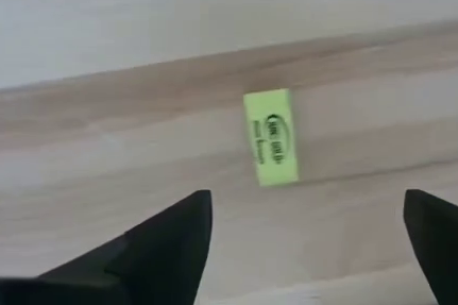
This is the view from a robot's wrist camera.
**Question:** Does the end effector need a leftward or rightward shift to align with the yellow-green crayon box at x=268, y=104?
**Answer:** left

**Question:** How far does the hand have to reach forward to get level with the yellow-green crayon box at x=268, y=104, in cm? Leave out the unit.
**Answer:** 5.2

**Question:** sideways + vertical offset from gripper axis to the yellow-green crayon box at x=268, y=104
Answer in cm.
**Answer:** left: 1.5 / up: 2.1

